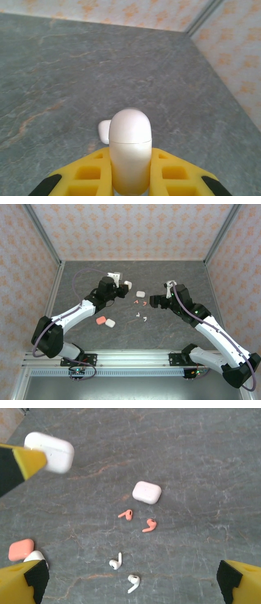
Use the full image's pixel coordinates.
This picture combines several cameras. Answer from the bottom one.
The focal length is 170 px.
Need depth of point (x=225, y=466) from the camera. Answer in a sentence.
The distance between the lens and point (x=225, y=466) is 14.3 inches.

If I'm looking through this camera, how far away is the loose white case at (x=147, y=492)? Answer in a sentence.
The estimated depth of the loose white case at (x=147, y=492) from the camera is 14.4 inches.

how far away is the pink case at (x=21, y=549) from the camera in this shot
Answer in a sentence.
By my estimate, the pink case at (x=21, y=549) is 15.6 inches from the camera.

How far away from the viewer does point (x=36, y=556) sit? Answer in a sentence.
The distance between the camera and point (x=36, y=556) comes out to 14.8 inches.

